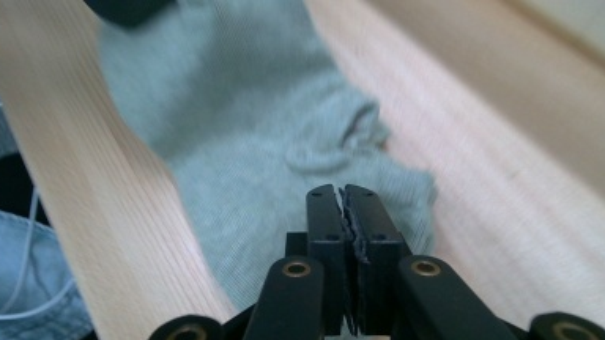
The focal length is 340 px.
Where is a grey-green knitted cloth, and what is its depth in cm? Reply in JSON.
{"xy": [237, 99], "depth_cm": 12.9}
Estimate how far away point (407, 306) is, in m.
0.059
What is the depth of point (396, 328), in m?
0.068
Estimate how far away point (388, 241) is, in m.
0.068
